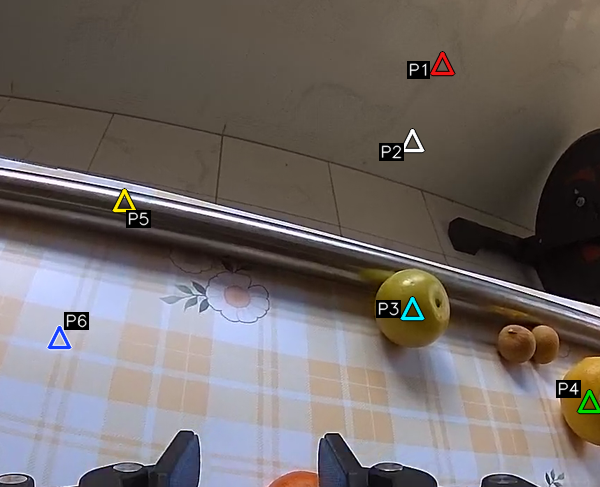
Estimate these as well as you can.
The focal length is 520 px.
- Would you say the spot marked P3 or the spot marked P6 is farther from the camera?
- the spot marked P3
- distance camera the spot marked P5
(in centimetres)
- 29.7 centimetres
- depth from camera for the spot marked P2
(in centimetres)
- 141.4 centimetres
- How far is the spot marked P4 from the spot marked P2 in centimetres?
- 118.1 centimetres
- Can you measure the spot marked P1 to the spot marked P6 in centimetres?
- 124.0 centimetres
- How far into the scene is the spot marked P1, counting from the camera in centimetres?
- 125.9 centimetres
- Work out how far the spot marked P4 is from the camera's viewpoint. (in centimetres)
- 30.4 centimetres
